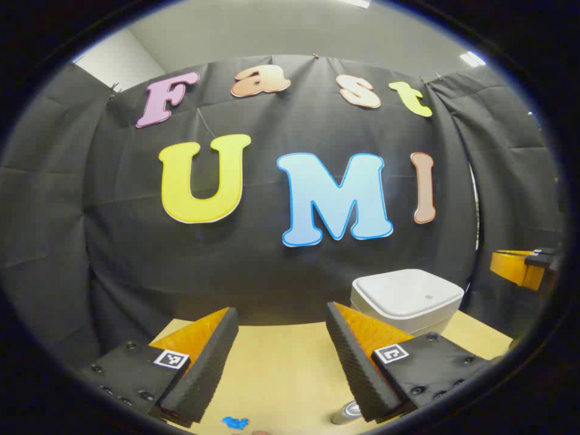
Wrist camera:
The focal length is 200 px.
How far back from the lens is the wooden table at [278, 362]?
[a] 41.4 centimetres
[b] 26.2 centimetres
a

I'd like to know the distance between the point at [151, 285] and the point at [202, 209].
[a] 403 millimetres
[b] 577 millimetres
a

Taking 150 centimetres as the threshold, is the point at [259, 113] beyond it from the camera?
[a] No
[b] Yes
a

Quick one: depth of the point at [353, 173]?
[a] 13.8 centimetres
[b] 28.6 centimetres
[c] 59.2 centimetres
c

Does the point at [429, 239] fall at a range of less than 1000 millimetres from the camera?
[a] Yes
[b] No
a

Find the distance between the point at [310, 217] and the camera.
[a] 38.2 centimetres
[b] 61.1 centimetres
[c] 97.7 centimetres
b

